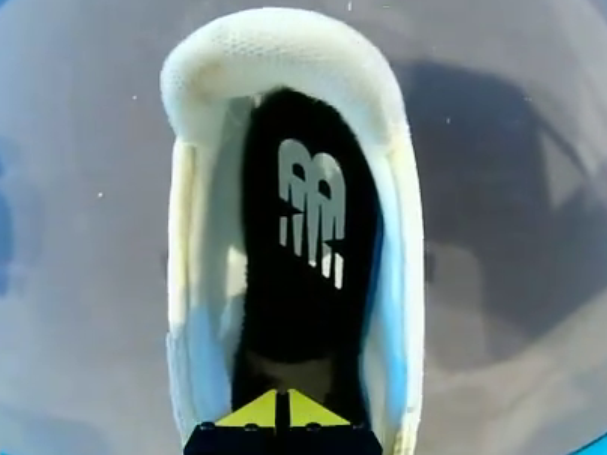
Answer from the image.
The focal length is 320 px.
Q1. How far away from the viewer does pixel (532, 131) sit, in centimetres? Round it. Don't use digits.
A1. fifteen centimetres

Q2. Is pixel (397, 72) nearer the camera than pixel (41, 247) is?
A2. yes

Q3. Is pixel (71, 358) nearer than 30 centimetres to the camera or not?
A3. yes

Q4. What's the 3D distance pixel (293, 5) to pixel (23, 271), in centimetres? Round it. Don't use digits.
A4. twenty-seven centimetres

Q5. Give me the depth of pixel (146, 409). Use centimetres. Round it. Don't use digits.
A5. twenty centimetres

